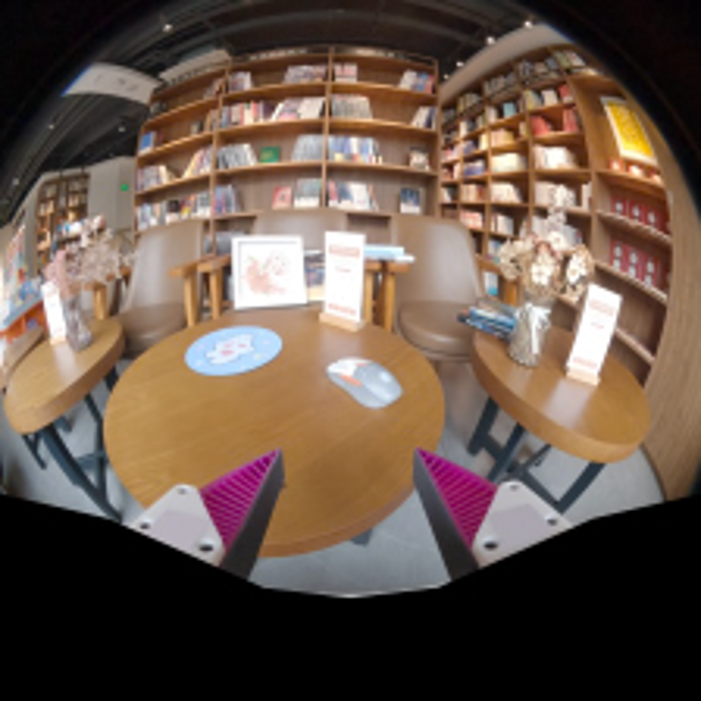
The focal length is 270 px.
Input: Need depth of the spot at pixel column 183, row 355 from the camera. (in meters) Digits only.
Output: 0.478
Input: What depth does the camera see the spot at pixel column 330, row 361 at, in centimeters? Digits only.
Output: 49.3
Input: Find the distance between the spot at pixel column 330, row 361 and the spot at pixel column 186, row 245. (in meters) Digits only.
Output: 1.086
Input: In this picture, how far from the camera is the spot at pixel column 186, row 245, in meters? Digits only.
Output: 1.076
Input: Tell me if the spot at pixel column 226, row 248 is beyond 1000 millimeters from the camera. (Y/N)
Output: Y
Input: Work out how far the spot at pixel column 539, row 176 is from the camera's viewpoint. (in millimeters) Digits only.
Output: 1616
